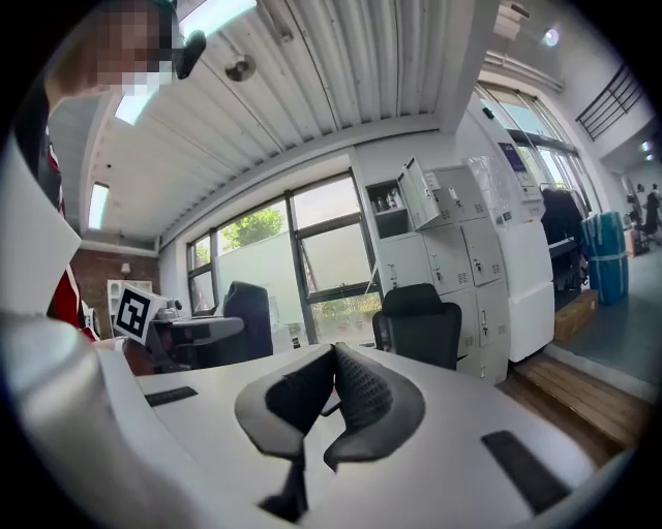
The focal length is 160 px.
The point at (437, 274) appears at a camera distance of 0.93m.
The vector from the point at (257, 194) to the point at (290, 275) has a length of 1.27m.
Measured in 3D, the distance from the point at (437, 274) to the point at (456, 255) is 0.20m.
